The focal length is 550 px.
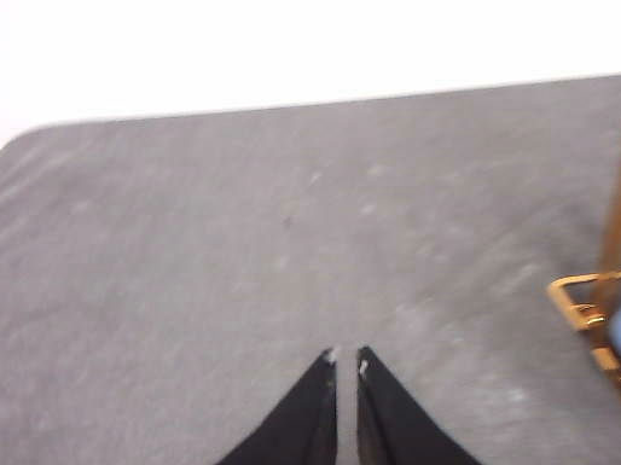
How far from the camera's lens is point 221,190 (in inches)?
22.45

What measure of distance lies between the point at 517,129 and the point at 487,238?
21.5cm

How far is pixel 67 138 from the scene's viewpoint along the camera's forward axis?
71.1 cm

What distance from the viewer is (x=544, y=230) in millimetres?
465

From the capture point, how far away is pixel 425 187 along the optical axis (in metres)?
0.537

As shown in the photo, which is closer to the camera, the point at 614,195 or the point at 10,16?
the point at 614,195

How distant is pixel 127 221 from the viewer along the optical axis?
21.23 inches

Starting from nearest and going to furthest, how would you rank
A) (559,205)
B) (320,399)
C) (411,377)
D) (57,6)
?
(320,399), (411,377), (559,205), (57,6)

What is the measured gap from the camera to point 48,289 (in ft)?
1.533

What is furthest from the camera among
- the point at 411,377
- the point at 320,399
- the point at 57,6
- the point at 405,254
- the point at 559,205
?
the point at 57,6

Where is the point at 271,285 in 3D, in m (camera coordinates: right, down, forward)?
(-0.031, 0.043, 0.442)

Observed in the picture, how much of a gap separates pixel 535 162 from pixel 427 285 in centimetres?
22.6

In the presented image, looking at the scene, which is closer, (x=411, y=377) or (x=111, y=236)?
(x=411, y=377)

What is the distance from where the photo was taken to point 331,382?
107 mm

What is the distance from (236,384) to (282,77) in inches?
18.05

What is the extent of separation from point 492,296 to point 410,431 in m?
0.346

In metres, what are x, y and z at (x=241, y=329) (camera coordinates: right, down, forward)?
(-0.051, 0.071, 0.407)

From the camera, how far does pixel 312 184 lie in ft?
1.852

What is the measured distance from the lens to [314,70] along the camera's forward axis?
27.89 inches

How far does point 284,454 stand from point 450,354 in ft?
1.006

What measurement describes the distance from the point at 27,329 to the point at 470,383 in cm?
32.8

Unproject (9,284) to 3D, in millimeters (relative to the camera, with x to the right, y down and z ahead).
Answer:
(-250, 43, 477)

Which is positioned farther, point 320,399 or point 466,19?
point 466,19
